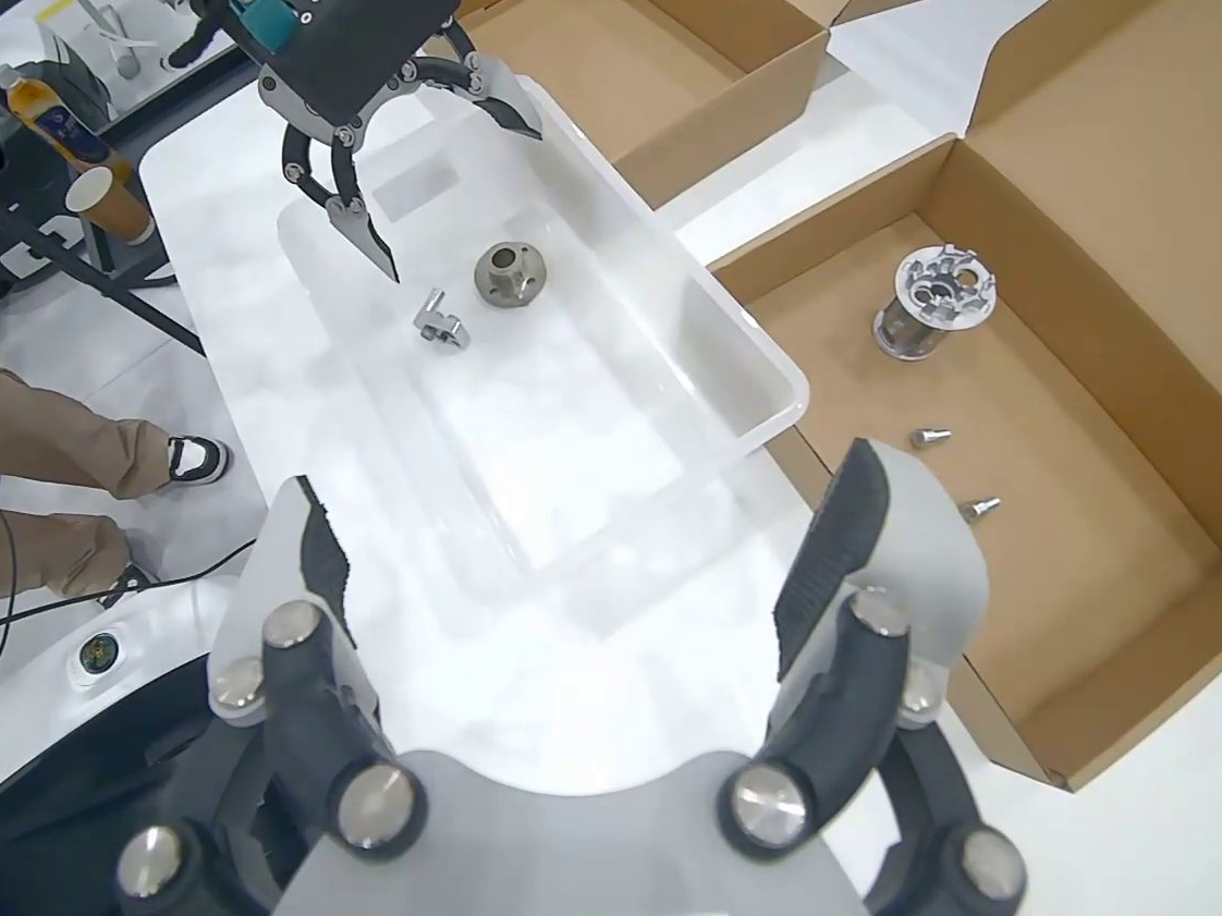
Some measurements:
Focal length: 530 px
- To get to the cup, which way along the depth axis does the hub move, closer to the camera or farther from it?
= farther
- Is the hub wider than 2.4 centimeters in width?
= Yes
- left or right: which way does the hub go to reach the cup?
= left
